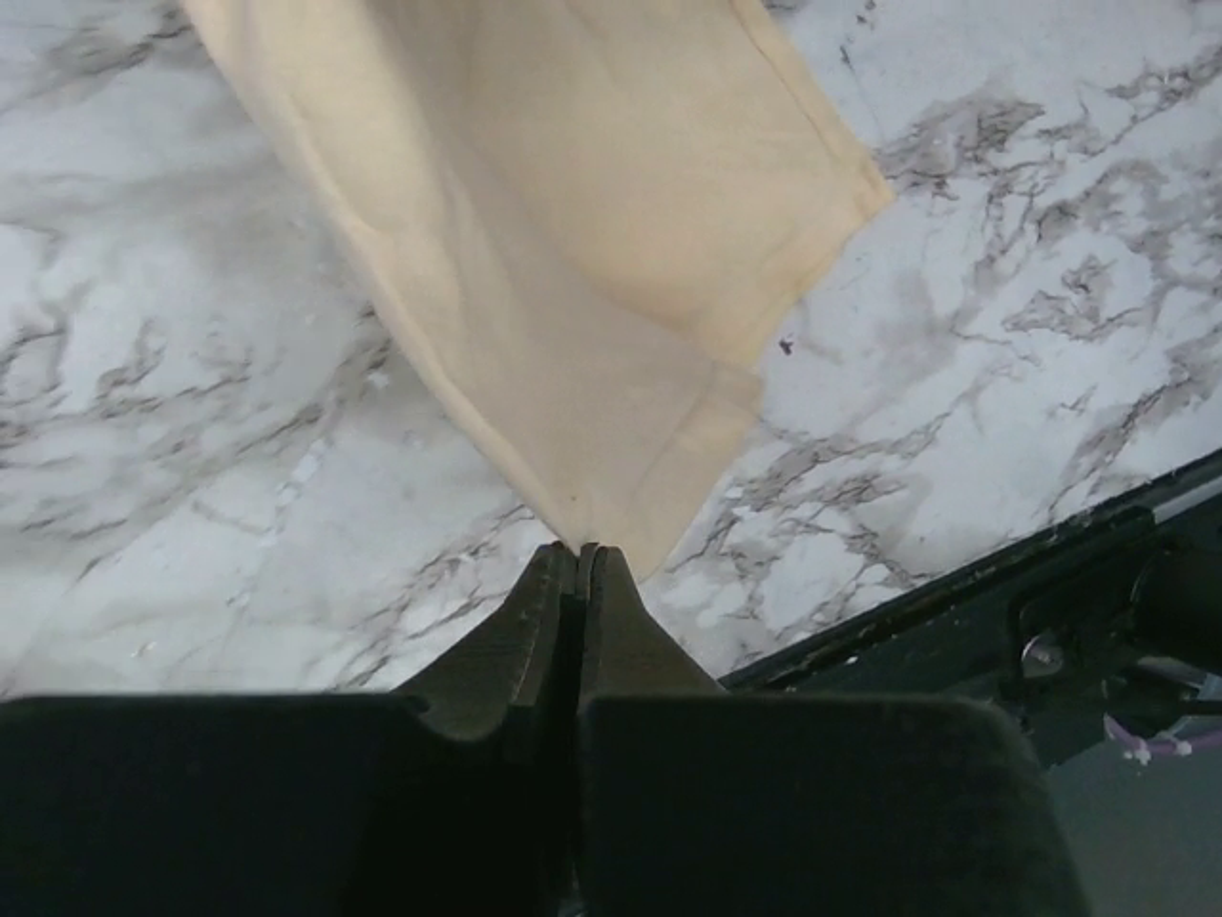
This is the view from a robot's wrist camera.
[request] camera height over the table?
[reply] 11.5 inches.
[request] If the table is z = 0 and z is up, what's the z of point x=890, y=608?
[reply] 0.0 inches.
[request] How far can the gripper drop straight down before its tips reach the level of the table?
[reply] 6.1 inches.
